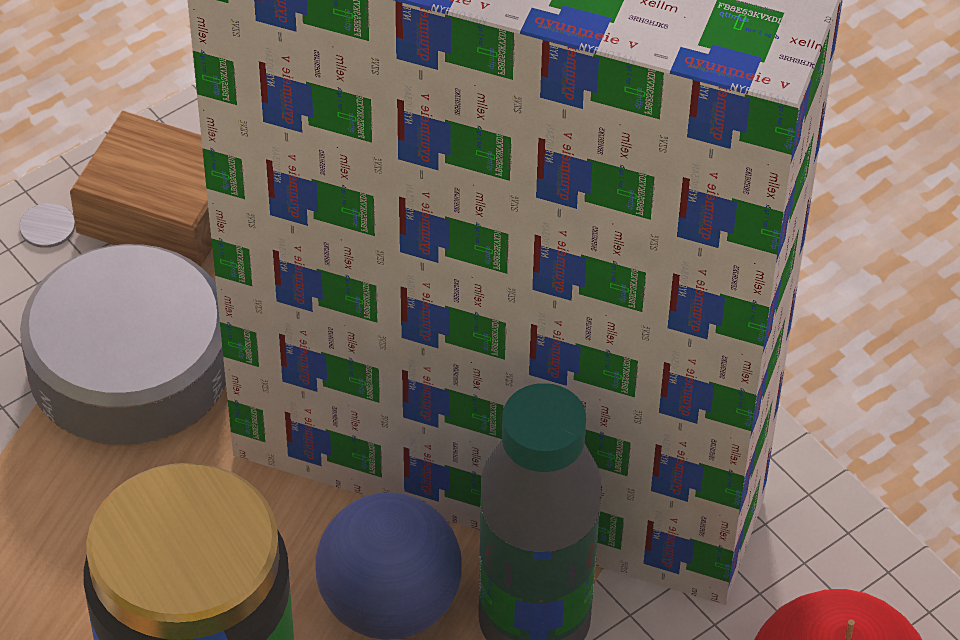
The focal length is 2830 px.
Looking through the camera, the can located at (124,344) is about 115.0 cm away.
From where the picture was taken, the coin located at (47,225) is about 123.2 cm away.
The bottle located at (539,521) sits 102.5 cm from the camera.
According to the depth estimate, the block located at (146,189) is 120.8 cm from the camera.
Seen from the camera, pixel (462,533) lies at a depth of 113.7 cm.
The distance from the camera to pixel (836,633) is 103.4 cm.
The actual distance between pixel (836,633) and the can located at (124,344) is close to 31.7 cm.
